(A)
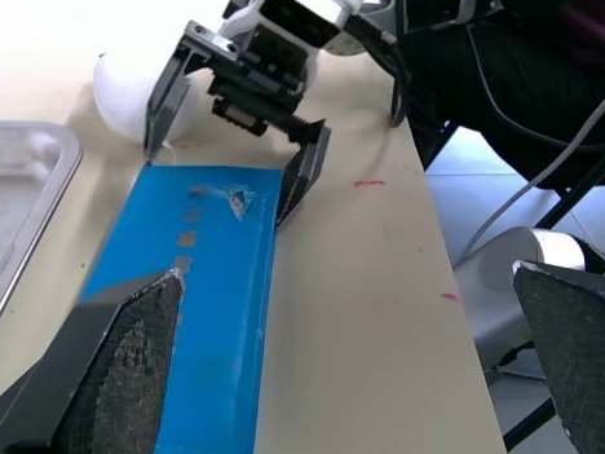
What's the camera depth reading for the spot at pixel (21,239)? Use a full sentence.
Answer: The depth of the spot at pixel (21,239) is 25.4 centimetres.
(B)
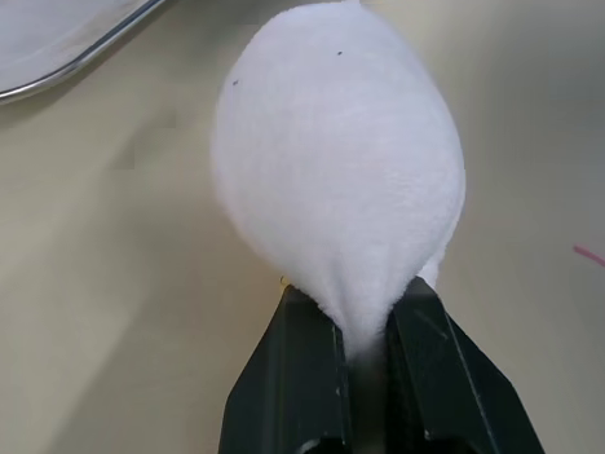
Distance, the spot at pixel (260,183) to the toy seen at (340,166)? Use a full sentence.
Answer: The 3D distance between the spot at pixel (260,183) and the toy seen at (340,166) comes to 1.3 centimetres.
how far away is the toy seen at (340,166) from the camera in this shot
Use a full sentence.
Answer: The range from the camera to the toy seen at (340,166) is 7.8 centimetres.
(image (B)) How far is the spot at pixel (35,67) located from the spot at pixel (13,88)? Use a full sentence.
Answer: The actual distance between the spot at pixel (35,67) and the spot at pixel (13,88) is close to 1.0 centimetres.
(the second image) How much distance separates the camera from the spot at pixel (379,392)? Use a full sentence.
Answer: The depth of the spot at pixel (379,392) is 7.1 centimetres.
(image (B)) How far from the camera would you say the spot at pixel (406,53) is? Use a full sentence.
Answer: The spot at pixel (406,53) has a depth from the camera of 9.6 centimetres.
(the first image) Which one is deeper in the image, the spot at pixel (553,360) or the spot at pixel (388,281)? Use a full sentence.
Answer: Comparing how far the spot at pixel (388,281) and the spot at pixel (553,360) are from the camera, the farther is the spot at pixel (388,281).
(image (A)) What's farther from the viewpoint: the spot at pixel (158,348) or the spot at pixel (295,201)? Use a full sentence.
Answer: In terms of distance to the camera, between the spot at pixel (158,348) and the spot at pixel (295,201) the larger belongs to the spot at pixel (295,201).
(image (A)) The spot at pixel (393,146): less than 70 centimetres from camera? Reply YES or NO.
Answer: YES.
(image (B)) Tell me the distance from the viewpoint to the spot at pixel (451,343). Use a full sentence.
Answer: In camera coordinates, the spot at pixel (451,343) has a depth of 6.6 centimetres.
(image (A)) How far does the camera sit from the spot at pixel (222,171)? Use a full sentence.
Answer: The spot at pixel (222,171) is at a depth of 28.4 centimetres.
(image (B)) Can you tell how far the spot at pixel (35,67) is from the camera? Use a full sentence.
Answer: The distance from the camera to the spot at pixel (35,67) is 13.9 centimetres.
